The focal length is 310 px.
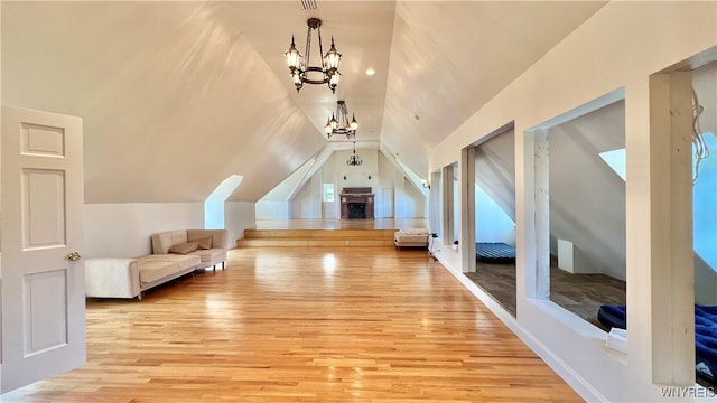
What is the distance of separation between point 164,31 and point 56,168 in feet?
5.52

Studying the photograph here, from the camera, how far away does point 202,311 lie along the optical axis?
3.73 m

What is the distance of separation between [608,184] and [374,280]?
10.9 ft

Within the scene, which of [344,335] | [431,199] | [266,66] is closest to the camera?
[344,335]

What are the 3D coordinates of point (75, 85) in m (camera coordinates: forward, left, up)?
(2.89, 2.62, 1.07)

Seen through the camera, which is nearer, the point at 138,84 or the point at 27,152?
the point at 27,152

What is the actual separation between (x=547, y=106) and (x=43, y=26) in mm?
3872

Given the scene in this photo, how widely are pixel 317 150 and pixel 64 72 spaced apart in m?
8.00

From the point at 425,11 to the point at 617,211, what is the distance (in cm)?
298

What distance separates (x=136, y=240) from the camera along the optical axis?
535 cm

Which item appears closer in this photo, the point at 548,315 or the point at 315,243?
the point at 548,315

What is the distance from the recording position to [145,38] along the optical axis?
118 inches

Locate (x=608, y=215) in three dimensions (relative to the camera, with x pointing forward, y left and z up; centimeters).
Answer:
(362, -291, -16)

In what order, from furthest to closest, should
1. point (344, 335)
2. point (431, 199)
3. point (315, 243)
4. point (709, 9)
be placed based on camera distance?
point (315, 243)
point (431, 199)
point (344, 335)
point (709, 9)

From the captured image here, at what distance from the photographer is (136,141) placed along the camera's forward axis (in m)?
4.09

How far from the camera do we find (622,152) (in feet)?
9.09

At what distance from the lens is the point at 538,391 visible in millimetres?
2125

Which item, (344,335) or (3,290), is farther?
(344,335)

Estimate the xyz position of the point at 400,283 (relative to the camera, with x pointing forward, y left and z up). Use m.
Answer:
(4.86, -0.65, -1.28)

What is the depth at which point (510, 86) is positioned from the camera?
3.01 m

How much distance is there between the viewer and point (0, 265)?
2.02 meters

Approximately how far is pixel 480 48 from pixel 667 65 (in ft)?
5.09

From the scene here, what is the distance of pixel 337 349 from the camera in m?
2.72
